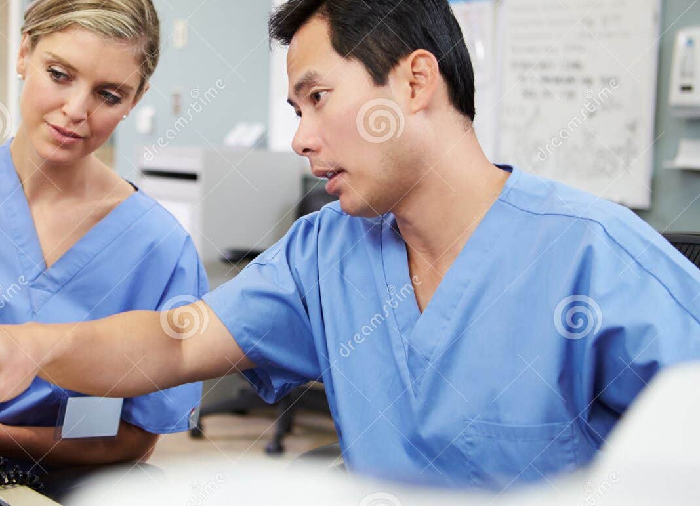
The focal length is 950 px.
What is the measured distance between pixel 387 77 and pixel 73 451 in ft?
2.37

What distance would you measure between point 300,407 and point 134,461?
234 cm

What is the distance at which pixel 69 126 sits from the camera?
1.42 metres

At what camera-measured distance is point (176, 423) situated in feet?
4.86

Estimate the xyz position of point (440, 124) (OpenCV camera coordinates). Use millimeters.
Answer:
(118, -168, 1243)

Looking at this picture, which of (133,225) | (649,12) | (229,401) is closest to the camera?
(133,225)

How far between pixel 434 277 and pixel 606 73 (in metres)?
2.01

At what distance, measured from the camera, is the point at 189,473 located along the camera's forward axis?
128cm

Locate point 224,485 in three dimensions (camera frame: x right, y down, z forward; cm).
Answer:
(-15, 27, 109)

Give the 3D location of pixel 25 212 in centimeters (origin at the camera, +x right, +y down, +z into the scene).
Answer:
(-53, -7, 151)

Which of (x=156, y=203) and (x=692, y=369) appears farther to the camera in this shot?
(x=156, y=203)

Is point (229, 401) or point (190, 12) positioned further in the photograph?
point (190, 12)

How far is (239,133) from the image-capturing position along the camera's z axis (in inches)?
166

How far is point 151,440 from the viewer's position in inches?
59.3

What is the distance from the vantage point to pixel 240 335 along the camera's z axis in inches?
51.3

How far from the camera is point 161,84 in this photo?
15.9 feet

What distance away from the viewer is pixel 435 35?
4.05ft

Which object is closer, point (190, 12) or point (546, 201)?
point (546, 201)

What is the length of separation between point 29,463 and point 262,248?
7.90ft

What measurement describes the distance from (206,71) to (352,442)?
3528mm

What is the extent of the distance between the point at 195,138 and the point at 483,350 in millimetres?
3618

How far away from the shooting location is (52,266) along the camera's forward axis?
147 cm

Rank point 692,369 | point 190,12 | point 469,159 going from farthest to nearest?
point 190,12 → point 469,159 → point 692,369
